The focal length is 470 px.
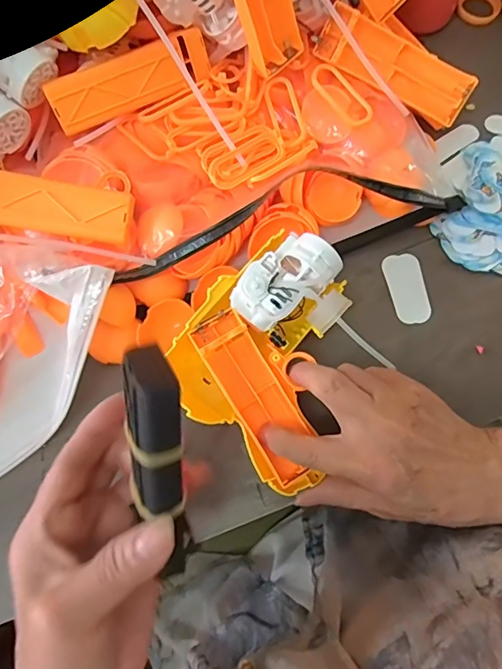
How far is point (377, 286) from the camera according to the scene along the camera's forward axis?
1.101 ft

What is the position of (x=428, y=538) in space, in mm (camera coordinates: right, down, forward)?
(107, 123, 282)

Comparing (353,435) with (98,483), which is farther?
(353,435)

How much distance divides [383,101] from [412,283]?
13.0 cm

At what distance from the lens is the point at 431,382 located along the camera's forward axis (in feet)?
1.033

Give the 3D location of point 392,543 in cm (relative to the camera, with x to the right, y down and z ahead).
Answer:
(9.0, 13.4, 30.0)

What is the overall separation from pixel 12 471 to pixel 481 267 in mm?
345

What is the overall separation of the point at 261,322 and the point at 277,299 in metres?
0.017

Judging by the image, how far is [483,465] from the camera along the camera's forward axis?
0.251m

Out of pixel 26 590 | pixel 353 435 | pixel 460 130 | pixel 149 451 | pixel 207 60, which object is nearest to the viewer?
pixel 149 451

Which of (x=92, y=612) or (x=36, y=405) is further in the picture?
(x=36, y=405)

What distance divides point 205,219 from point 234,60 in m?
0.137

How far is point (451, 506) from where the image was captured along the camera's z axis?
0.250 meters

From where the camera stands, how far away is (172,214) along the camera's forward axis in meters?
0.303

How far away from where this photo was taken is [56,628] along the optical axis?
17.9cm

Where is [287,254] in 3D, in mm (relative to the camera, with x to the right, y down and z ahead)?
(23, -51, 301)

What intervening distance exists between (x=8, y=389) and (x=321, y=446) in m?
0.218

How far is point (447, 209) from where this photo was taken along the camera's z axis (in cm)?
33.1

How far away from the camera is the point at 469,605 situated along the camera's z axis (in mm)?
206

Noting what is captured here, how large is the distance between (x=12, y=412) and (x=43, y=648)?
175 mm

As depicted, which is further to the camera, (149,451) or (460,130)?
(460,130)

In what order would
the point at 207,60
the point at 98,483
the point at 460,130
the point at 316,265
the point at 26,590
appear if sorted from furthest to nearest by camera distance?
the point at 460,130
the point at 207,60
the point at 316,265
the point at 98,483
the point at 26,590

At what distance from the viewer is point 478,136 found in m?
0.363
